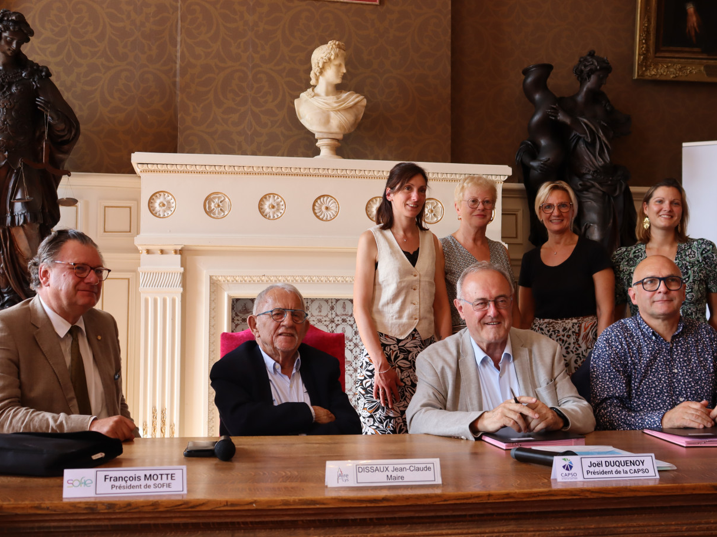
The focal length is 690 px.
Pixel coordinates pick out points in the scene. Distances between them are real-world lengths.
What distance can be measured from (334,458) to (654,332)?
3.74 ft

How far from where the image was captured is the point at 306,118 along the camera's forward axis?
4.03 metres

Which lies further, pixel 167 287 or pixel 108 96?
pixel 108 96

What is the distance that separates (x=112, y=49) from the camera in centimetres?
442

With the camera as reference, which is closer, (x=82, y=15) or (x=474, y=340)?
(x=474, y=340)

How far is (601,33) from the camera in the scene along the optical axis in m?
4.93

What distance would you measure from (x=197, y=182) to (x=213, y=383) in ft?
6.55

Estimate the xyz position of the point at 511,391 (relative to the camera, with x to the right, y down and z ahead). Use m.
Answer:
(0.43, 0.35, 1.94)

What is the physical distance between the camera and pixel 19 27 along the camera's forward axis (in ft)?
11.7

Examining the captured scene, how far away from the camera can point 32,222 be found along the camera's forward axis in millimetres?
3651

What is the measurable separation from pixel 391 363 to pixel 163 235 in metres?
1.80

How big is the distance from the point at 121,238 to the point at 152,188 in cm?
67

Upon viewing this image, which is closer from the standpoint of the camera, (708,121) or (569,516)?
(569,516)

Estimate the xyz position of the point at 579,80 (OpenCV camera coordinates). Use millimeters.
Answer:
(1496, -1272, 4646)

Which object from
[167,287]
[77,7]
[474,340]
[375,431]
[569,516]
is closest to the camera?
[569,516]

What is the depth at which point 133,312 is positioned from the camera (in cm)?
423

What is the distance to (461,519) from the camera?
45.5 inches

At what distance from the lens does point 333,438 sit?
1.68 metres

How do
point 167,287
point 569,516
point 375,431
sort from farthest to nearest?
point 167,287 → point 375,431 → point 569,516

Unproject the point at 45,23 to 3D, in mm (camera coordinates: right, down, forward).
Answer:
(-1984, -1554, 4338)

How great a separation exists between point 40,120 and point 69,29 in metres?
0.96

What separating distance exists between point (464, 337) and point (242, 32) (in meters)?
2.95

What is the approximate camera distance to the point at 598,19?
4927 mm
